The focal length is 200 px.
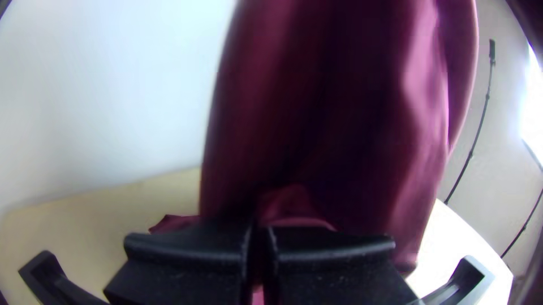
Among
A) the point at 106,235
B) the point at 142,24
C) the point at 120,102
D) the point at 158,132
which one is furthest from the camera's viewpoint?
the point at 158,132

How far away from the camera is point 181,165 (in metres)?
0.528

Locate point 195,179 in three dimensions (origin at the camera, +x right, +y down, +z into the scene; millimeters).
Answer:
(-135, 51, 406)

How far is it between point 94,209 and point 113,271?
179 mm

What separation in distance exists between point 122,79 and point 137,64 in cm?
5.1

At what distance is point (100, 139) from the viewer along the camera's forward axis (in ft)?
1.251

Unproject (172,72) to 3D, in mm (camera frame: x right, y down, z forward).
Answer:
(-203, -199, 402)

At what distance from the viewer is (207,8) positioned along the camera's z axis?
0.357 metres

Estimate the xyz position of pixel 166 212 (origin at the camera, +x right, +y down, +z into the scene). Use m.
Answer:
(-0.166, 0.102, 0.318)

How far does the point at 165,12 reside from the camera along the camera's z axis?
319 mm

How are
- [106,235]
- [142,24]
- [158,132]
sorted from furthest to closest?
[158,132]
[142,24]
[106,235]

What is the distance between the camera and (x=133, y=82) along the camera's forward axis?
14.49 inches

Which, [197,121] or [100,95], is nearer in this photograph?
[100,95]

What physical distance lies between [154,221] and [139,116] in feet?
0.878

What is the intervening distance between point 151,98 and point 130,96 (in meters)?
0.055

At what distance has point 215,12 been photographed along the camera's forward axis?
1.215ft

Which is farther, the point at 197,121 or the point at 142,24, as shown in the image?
the point at 197,121

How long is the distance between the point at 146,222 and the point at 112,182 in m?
0.270

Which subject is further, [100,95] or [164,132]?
[164,132]

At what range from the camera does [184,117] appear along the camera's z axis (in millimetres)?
469

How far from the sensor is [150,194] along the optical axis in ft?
1.173

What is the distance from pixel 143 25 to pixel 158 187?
0.374m

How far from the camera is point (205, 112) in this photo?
0.488 m
